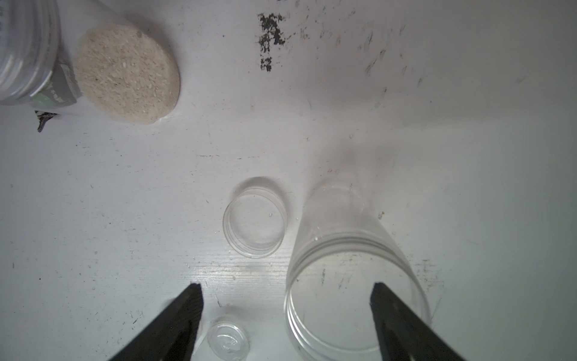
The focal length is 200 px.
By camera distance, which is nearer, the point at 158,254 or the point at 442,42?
the point at 442,42

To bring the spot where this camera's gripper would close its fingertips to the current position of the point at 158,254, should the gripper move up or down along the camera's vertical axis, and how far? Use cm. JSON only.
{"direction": "down", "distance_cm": 3.4}

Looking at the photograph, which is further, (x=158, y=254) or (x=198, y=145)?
(x=158, y=254)

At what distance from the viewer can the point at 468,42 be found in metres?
0.17

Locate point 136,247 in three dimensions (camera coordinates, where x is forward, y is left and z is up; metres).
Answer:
(0.244, 0.182, -0.078)

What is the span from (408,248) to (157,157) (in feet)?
0.91

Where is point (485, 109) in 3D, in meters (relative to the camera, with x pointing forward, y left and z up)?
(0.174, -0.171, 0.055)

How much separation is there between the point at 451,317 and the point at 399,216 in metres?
0.11

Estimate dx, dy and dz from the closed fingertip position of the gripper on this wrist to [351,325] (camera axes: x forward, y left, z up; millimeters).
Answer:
(3, -31, -16)

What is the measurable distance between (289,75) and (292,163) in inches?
3.05

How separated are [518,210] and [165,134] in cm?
34.8

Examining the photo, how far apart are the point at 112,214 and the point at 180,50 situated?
19.4cm

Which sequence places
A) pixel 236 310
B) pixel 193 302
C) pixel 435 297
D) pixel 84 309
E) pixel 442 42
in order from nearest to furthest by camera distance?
1. pixel 193 302
2. pixel 442 42
3. pixel 435 297
4. pixel 236 310
5. pixel 84 309

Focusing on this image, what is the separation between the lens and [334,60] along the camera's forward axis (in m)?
0.18

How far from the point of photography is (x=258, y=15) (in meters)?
0.19

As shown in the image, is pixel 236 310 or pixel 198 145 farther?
pixel 236 310

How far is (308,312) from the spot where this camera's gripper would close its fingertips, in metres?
0.02

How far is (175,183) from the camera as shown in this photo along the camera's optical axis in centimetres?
22.5

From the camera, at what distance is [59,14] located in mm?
217

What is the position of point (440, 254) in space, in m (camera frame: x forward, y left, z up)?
(0.196, -0.149, -0.069)

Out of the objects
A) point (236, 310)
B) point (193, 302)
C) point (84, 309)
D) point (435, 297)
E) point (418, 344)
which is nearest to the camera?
point (418, 344)

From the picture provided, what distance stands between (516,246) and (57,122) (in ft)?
1.62

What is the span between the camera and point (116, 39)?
18.4 centimetres

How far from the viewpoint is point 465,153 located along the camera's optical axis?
7.11 inches

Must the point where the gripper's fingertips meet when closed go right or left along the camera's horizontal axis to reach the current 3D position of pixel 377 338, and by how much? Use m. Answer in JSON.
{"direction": "right", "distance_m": 0.040}

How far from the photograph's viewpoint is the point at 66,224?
0.25 meters

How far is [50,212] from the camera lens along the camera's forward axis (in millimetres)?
254
